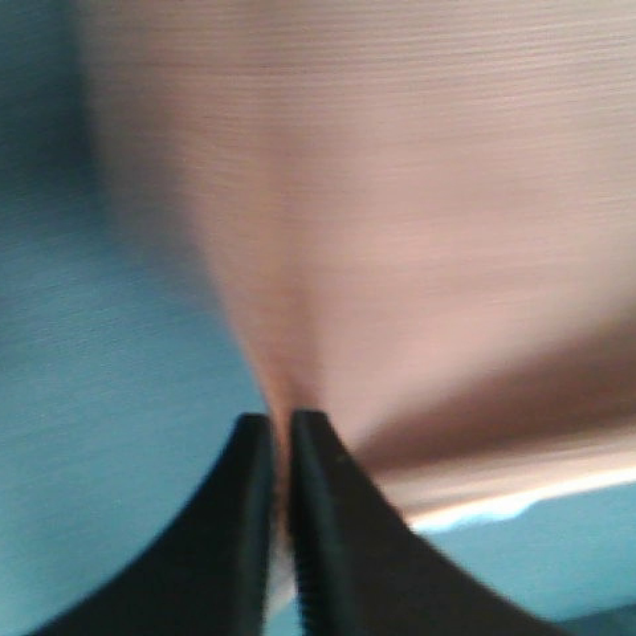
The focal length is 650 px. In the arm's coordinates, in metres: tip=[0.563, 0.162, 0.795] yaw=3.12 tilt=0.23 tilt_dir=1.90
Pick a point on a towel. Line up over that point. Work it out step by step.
Towel: pixel (414, 199)
Spot straight below the gripper: (258, 297)
Offset right in the picture ≈ 0.036 m
Offset up in the picture ≈ 0.027 m
Picture right, in the arm's axes = (cos(yaw), sin(yaw)) = (cos(3.12), sin(3.12)) = (-1.000, 0.022)
Picture up, in the arm's axes = (-sin(yaw), cos(yaw)) = (-0.022, -1.000)
Move = offset right · picture right + offset up · picture up = 0.036 · (-1.000, 0.022) + 0.027 · (-0.022, -1.000) = (-0.037, -0.026) m
Target = tip + move = (0.563, 0.162) + (-0.037, -0.026) = (0.526, 0.136) m
Distance to move = √((-0.037)² + (-0.026)²) = 0.045 m
Lined up before moving (within 0.02 m)? 0.045 ≥ 0.02, so no
